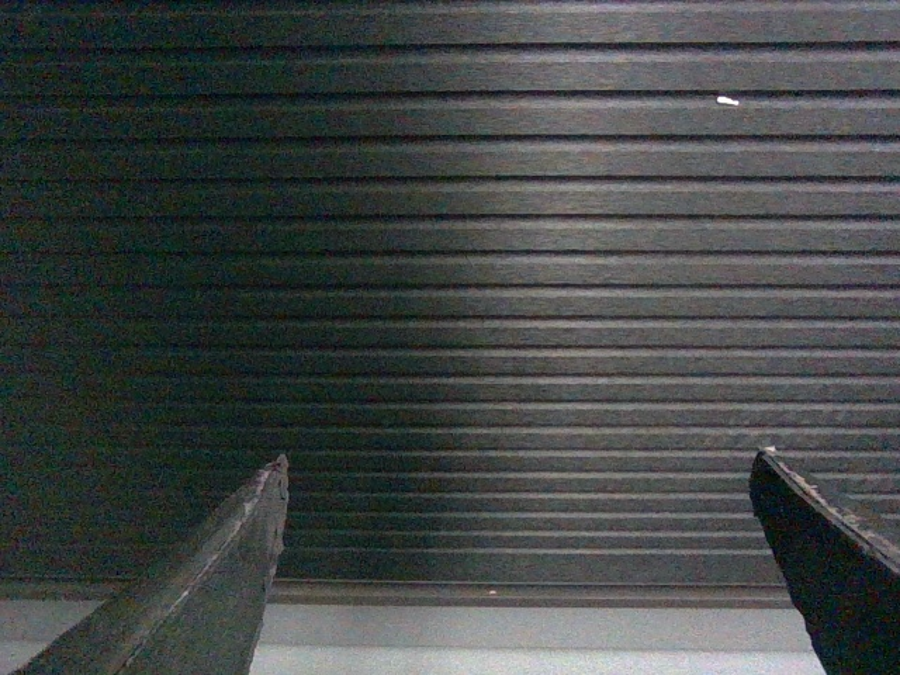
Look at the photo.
Is the small white fleck located at column 727, row 101 beyond where the jaws end up after a 16 centimeters advance along their pointing direction?
a. No b. Yes
b
how far to strafe and how far to raise or lower to aim at the small white fleck located at column 727, row 101
a. left: 13.5 centimeters and up: 3.3 centimeters b. right: 13.5 centimeters and up: 3.3 centimeters c. right: 13.5 centimeters and down: 3.3 centimeters d. left: 13.5 centimeters and down: 3.3 centimeters
b
